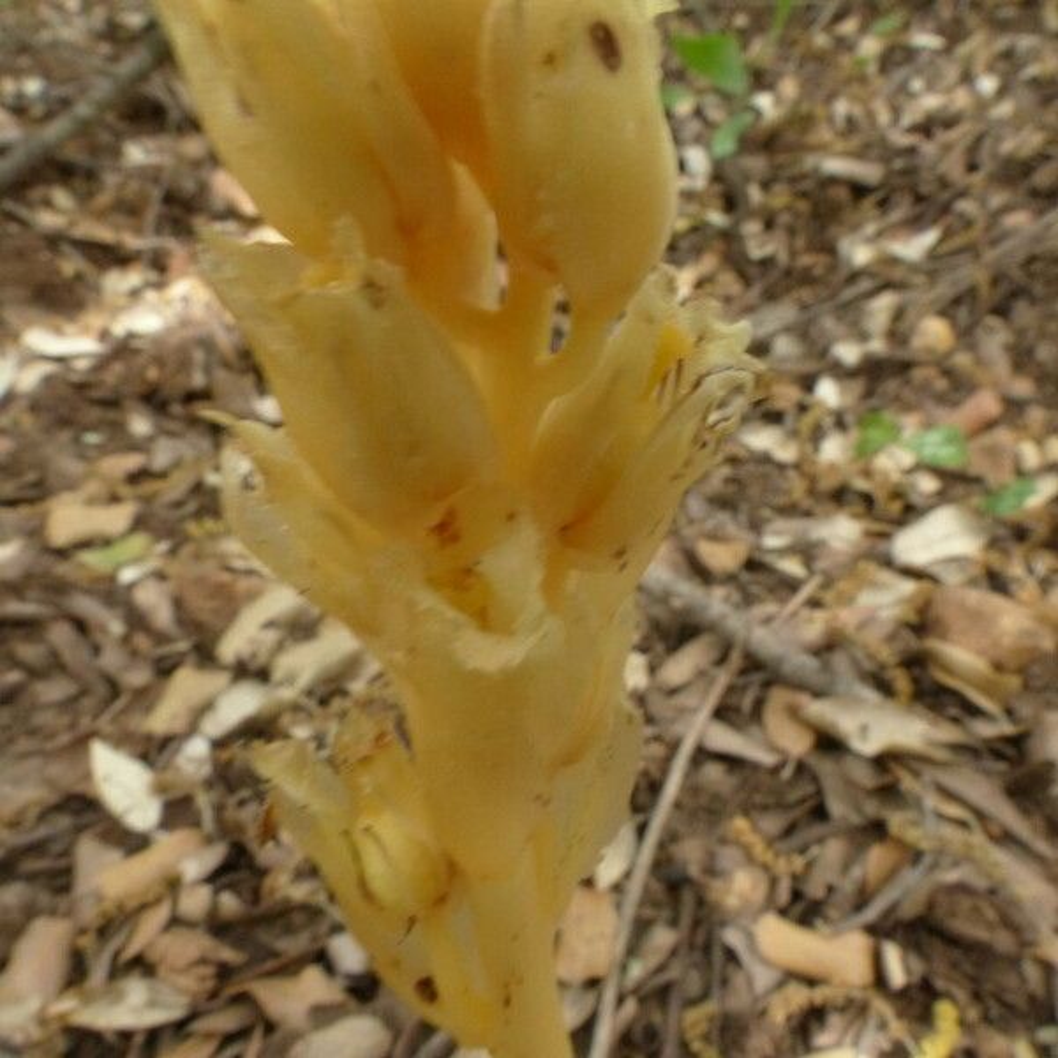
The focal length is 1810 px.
### From where this photo was taken, how far away is the green leaf at (716, 60), in cm?
41.3 cm

### Give the depth of the spot at (394, 614) relative to the camera. In cm, please.
20.5 cm

### How far is the wood chip at (817, 953) located from the fallen twig at (752, 637), in cm?
6.3 cm

### distance camera the fallen twig at (752, 637)
In cm, please.
32.4 cm

